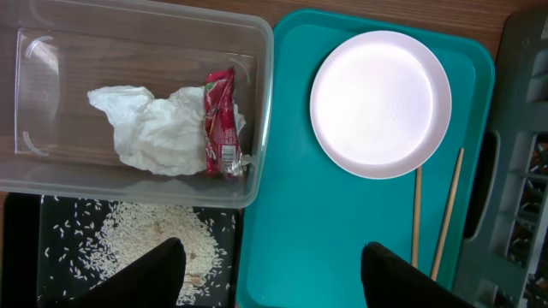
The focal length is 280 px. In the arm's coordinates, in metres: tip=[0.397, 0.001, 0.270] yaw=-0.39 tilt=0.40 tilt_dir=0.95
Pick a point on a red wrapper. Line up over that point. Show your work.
Red wrapper: pixel (223, 150)
Where the gripper would land: (257, 175)
Error right in the image: about -0.037 m
Error up in the image: about 0.021 m
Image right, in the arm's axes = (cos(yaw), sin(yaw)) = (cos(-0.39), sin(-0.39)) = (0.925, -0.380)
Image up, in the arm's axes = (-sin(yaw), cos(yaw)) = (0.380, 0.925)
Move = error right * image right + error up * image up = -0.037 * (0.925, -0.380) + 0.021 * (0.380, 0.925) = (-0.026, 0.033) m
Target = tip + move = (0.397, 0.001) + (-0.026, 0.033) = (0.371, 0.034) m
Length of the move = sqrt((-0.026)^2 + 0.033^2) = 0.042 m
Lined up already (within 0.02 m)? 0.042 >= 0.02, so no
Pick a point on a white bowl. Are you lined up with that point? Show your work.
White bowl: pixel (381, 95)
Where the gripper would land: (257, 175)
Error right in the image: about 0.168 m
Error up in the image: about 0.093 m
Image right, in the arm's axes = (cos(yaw), sin(yaw)) = (cos(-0.39), sin(-0.39)) = (0.925, -0.380)
Image up, in the arm's axes = (-sin(yaw), cos(yaw)) = (0.380, 0.925)
Move = error right * image right + error up * image up = 0.168 * (0.925, -0.380) + 0.093 * (0.380, 0.925) = (0.191, 0.022) m
Target = tip + move = (0.397, 0.001) + (0.191, 0.022) = (0.588, 0.023) m
Length of the move = sqrt(0.191^2 + 0.022^2) = 0.192 m
Lined up (within 0.02 m)? 0.192 >= 0.02, so no
